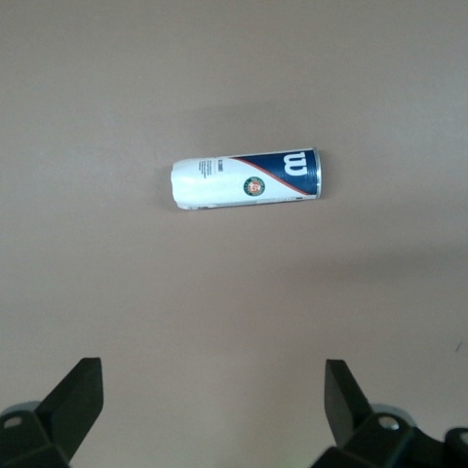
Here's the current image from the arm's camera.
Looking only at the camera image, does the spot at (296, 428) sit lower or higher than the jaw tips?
lower

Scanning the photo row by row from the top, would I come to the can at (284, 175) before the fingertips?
yes

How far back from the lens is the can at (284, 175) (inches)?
~20.6 in

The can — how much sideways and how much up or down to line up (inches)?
right 2.9 in / up 4.6 in

